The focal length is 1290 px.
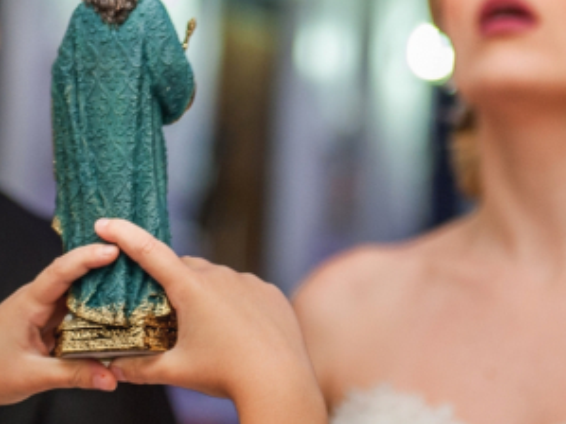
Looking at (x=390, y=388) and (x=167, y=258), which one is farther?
(x=390, y=388)

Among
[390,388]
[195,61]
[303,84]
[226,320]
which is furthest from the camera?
[303,84]

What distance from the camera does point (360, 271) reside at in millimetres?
3248

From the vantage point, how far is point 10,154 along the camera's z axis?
30.7 feet

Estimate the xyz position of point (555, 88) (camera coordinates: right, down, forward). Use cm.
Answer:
(59, -27, 284)

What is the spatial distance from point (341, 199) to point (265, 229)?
62.3 inches

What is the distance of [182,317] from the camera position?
5.94 feet

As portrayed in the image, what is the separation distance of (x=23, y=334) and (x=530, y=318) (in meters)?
1.49

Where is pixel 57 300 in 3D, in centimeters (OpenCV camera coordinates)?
(-32, 13, 183)

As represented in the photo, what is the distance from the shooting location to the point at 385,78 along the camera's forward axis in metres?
15.2

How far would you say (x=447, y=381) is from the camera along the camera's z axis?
116 inches

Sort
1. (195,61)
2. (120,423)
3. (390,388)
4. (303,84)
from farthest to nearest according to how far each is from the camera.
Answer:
(303,84)
(195,61)
(390,388)
(120,423)

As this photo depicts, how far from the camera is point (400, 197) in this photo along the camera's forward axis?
1557 centimetres

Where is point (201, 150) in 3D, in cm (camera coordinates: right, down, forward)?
(-74, -56, 1160)

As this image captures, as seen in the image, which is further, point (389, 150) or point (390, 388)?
point (389, 150)

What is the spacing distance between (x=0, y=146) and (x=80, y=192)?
7719 mm

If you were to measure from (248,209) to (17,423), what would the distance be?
10.5 m

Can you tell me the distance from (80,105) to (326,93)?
1223cm

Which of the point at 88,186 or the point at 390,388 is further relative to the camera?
the point at 390,388

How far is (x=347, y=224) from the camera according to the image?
14.5 meters

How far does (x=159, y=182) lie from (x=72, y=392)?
67 centimetres

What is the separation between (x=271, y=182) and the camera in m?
13.2

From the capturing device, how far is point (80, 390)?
2.40 meters
